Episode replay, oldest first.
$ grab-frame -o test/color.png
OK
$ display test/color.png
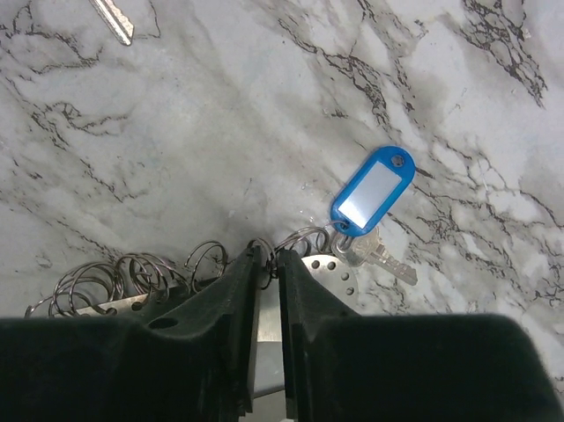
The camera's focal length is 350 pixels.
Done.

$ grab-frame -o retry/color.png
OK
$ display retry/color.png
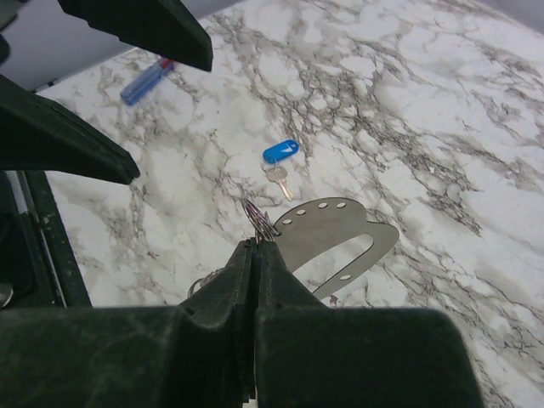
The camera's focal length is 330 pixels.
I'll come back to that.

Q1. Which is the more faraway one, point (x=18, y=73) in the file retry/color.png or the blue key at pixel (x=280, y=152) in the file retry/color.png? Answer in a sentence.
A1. Between the blue key at pixel (x=280, y=152) in the file retry/color.png and point (x=18, y=73) in the file retry/color.png, the one that lies farther from the camera is point (x=18, y=73) in the file retry/color.png.

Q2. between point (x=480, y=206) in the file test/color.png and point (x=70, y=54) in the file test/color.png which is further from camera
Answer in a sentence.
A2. Seen from the camera, of point (x=480, y=206) in the file test/color.png and point (x=70, y=54) in the file test/color.png the further one is point (x=480, y=206) in the file test/color.png.

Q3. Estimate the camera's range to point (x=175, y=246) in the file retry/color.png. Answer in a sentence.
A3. The camera is separated from point (x=175, y=246) in the file retry/color.png by 369mm.

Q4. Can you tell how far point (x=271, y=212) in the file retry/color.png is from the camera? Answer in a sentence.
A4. The camera is separated from point (x=271, y=212) in the file retry/color.png by 380mm.

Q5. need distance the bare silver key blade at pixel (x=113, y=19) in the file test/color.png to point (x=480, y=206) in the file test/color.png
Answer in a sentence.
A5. distance from the bare silver key blade at pixel (x=113, y=19) in the file test/color.png to point (x=480, y=206) in the file test/color.png is roughly 193mm

